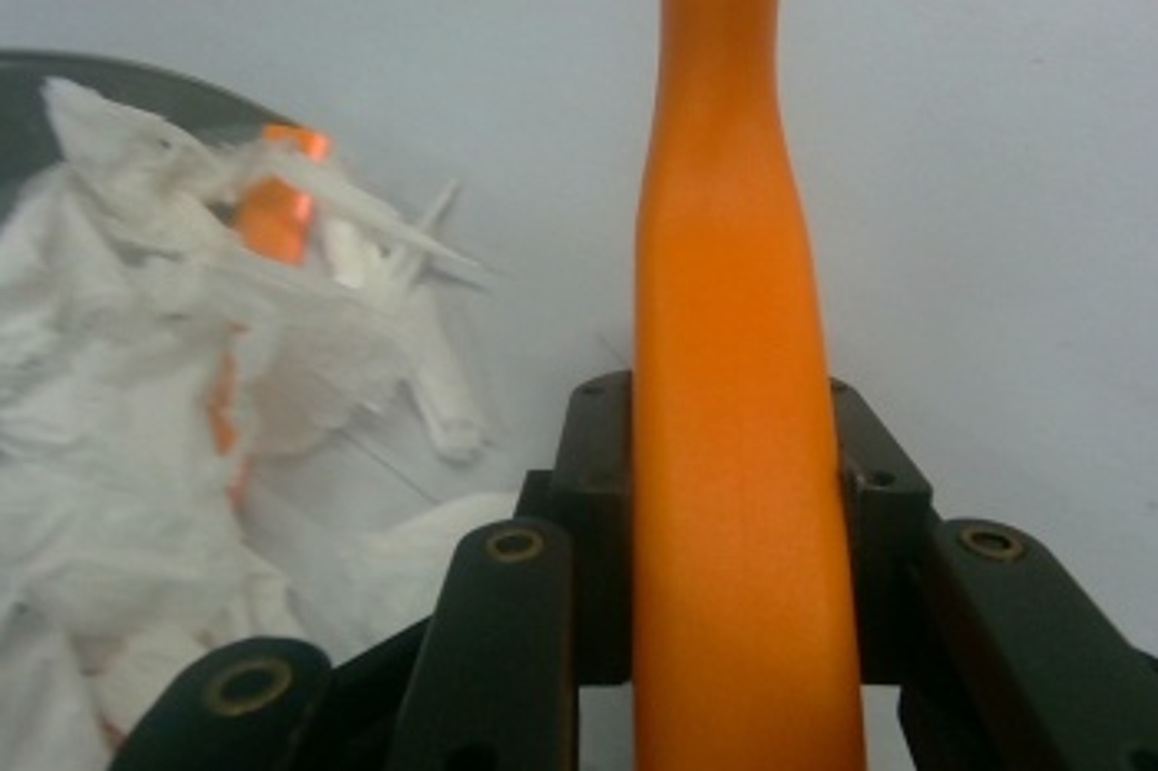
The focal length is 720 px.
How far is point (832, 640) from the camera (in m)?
0.071
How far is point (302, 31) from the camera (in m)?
0.229
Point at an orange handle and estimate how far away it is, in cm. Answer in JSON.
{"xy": [746, 666], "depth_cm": 7.0}
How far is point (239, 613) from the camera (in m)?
0.137
